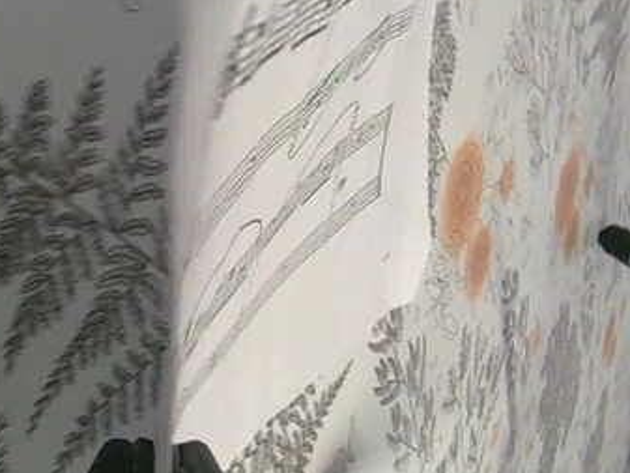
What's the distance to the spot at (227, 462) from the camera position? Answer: Estimated at 0.181 m.
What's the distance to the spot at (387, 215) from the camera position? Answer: Estimated at 0.237 m.
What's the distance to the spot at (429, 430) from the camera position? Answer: Estimated at 0.314 m.
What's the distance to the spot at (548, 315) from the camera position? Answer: Estimated at 0.468 m.
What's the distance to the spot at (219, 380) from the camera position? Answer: Estimated at 0.172 m.
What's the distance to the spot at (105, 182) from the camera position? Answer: Estimated at 0.126 m.
